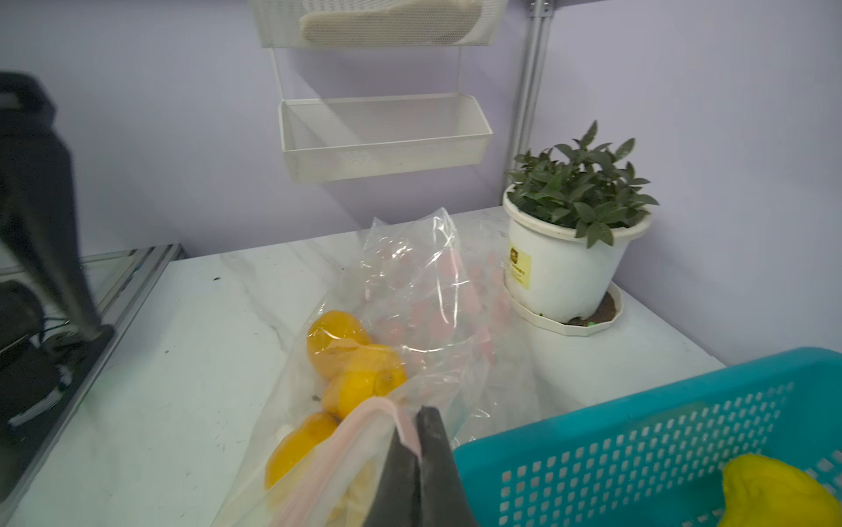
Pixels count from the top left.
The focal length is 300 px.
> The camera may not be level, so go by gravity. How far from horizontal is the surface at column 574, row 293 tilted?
84°
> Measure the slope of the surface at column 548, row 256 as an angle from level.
82°
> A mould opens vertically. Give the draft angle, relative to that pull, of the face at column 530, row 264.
5°
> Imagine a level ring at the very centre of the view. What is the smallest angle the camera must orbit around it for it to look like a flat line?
34°
